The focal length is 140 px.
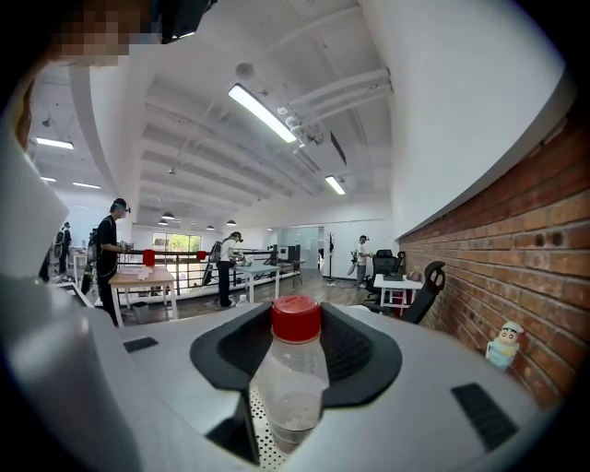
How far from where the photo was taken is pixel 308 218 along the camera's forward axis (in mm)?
5638

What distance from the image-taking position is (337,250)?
4954 mm

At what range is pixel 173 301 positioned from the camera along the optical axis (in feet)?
4.202

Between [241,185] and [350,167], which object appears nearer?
[350,167]

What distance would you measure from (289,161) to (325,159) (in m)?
1.598

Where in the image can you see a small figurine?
(504, 345)

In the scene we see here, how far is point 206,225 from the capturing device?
5.690m

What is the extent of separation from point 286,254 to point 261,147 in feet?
10.013

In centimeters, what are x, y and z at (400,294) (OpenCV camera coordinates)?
(162.7, 93.7, 180.7)

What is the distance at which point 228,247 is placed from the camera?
8.296 feet

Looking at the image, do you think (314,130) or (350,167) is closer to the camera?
(314,130)

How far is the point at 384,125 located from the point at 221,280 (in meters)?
3.993

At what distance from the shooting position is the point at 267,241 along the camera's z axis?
575.6 cm

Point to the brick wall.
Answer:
[516, 276]

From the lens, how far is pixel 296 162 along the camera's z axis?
144.85 inches

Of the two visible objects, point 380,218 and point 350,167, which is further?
point 380,218

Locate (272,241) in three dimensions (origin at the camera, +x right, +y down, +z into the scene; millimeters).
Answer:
(-1040, 249, 5772)

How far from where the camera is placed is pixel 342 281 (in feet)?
15.069

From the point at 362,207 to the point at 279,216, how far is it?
352.3 centimetres
